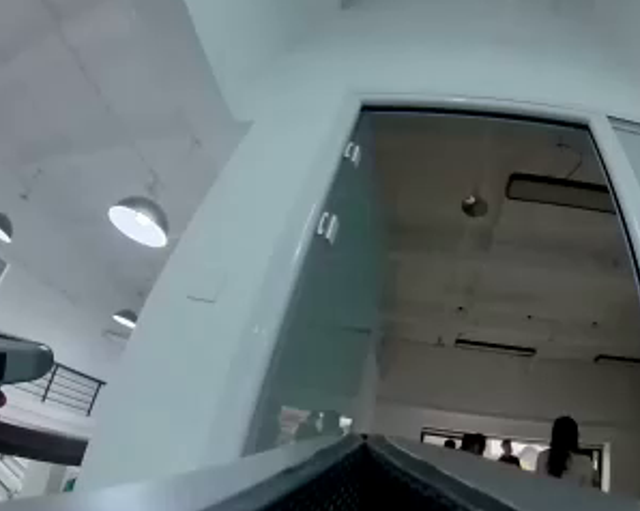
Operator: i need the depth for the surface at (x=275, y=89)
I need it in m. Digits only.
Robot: 1.38
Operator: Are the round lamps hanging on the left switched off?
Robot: No, the round lamps on the left are lit.
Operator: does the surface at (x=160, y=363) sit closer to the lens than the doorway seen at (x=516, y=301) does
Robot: yes
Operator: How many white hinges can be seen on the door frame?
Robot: Two hinges
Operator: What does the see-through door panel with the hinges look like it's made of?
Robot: Glass
